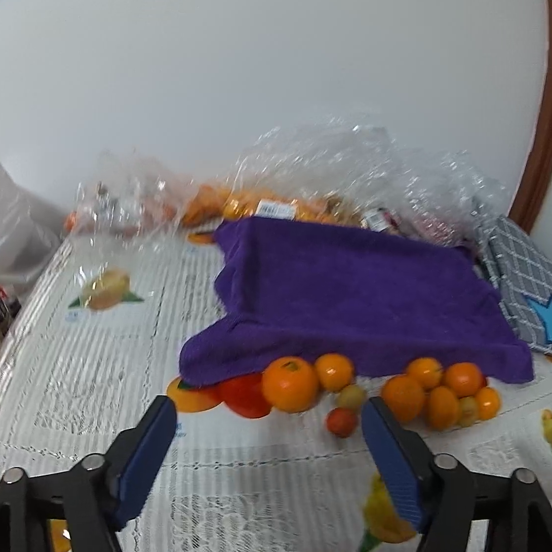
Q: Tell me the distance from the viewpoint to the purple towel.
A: 33.3 cm.
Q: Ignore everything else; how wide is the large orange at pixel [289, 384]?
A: 4.3 cm.
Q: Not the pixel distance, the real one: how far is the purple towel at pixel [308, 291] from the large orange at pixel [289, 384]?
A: 14.5 cm.
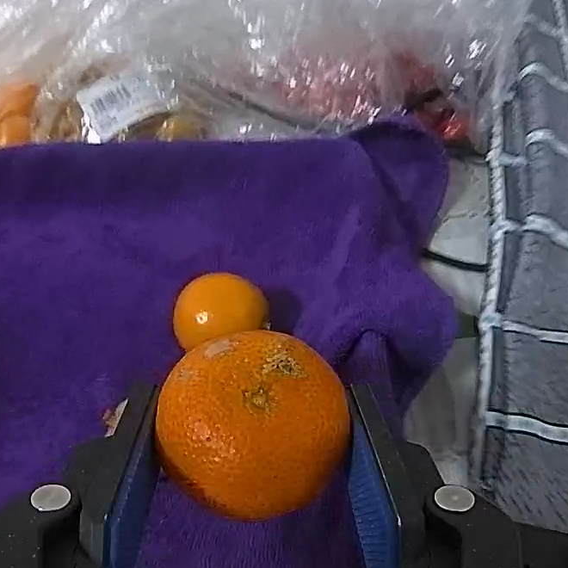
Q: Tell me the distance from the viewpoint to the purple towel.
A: 24.1 cm.
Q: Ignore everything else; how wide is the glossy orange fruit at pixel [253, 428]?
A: 3.9 cm.
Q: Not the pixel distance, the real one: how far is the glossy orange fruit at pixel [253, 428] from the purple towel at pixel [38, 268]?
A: 18.0 cm.
